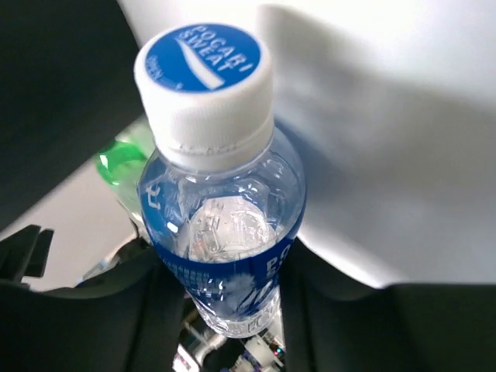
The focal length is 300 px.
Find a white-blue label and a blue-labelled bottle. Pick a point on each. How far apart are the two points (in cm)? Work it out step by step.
White-blue label: at (198, 58), depth ≈ 5.9 cm
Blue-labelled bottle: at (221, 187), depth ≈ 7.2 cm
Difference across the image ≈ 2.5 cm
Depth difference = 7.2 − 5.9 = 1.3 cm
Total distance = √(difference across the image² + depth difference²) = √(2.5² + 1.3²) = 2.8 cm
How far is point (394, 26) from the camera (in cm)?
6.3
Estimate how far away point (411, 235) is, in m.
0.106
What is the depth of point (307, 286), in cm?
7.5
